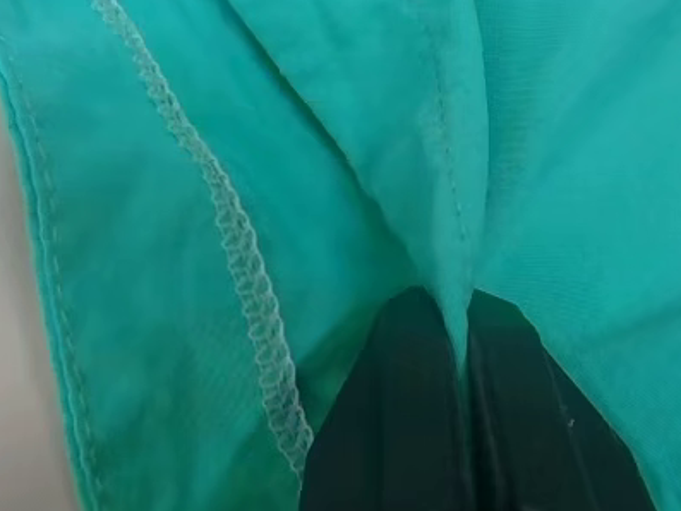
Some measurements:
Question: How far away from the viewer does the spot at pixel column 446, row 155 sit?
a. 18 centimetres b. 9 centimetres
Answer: b. 9 centimetres

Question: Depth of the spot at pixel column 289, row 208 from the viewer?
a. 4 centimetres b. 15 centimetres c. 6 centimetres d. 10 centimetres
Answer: d. 10 centimetres

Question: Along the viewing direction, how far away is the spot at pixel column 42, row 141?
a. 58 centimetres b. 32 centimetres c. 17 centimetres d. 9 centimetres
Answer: d. 9 centimetres

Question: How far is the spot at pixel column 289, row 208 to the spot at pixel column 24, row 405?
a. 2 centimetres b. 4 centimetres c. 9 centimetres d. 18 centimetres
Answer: b. 4 centimetres

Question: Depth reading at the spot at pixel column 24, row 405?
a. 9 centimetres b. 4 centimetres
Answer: a. 9 centimetres

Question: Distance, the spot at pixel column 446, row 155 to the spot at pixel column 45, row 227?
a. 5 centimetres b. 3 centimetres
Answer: a. 5 centimetres

